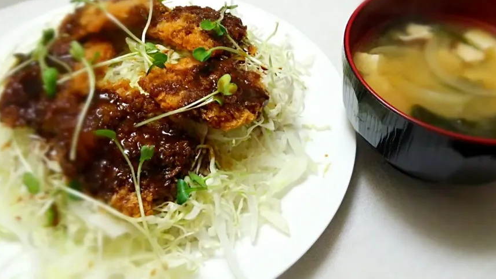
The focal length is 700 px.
In this image, the depth of the sliced onion in soup located at (x=449, y=78) is roughly 42.0 centimeters.
The real-world width of the fried pork cutlet located at (x=96, y=149) is close to 5.7 centimeters.
Measured along its longest side, the microgreen garnish located at (x=80, y=118) is about 5.5 centimeters.
Comparing the microgreen garnish located at (x=80, y=118) and the wakame seaweed located at (x=466, y=124), the smaller distance from the camera belongs to the microgreen garnish.
The wakame seaweed located at (x=466, y=124) and the sliced onion in soup located at (x=449, y=78) are 3.9 centimeters apart.
